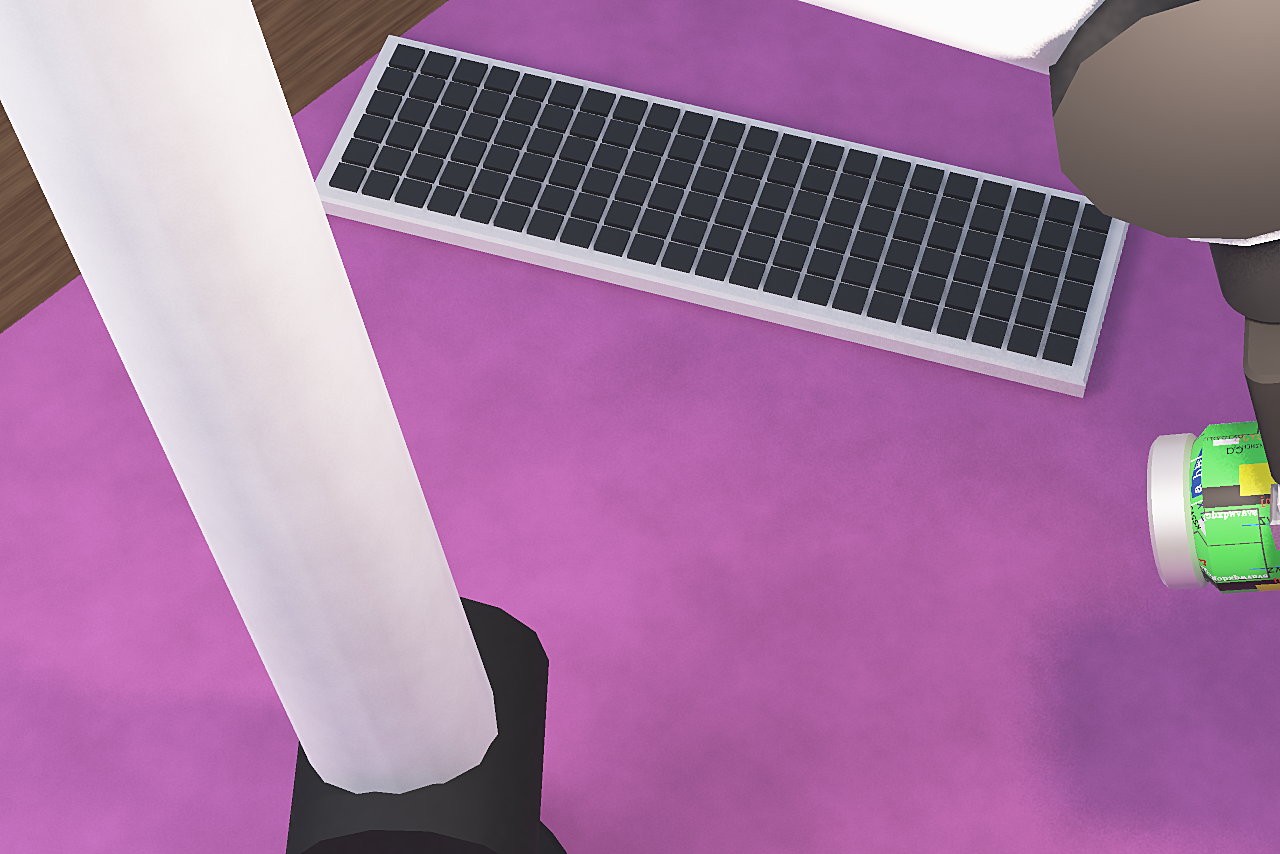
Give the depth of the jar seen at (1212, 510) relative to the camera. 0.97 meters
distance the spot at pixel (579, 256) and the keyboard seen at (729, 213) 0.09 meters
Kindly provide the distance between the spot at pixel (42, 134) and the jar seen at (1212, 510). 0.42 meters
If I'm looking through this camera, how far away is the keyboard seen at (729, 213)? 1.53 meters
